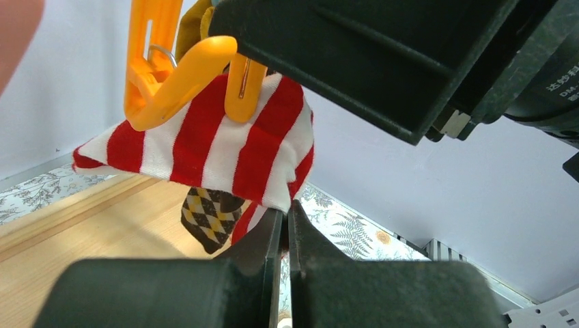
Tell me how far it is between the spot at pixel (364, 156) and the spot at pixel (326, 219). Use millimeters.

~184 millimeters.

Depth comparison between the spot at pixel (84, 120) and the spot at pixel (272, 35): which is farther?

The spot at pixel (84, 120).

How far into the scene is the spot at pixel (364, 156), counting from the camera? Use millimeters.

~714 millimeters.

